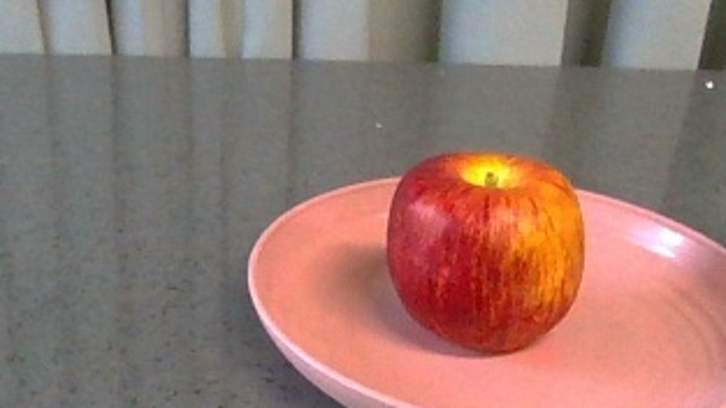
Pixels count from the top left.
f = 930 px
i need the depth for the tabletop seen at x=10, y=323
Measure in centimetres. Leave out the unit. 36.4
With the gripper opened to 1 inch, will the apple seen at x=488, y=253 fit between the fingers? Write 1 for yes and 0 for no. 0
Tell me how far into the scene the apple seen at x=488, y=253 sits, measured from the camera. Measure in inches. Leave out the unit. 12.2
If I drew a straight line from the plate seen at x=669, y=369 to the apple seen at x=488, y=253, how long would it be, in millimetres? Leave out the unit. 84
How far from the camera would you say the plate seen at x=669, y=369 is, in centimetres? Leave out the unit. 33.2
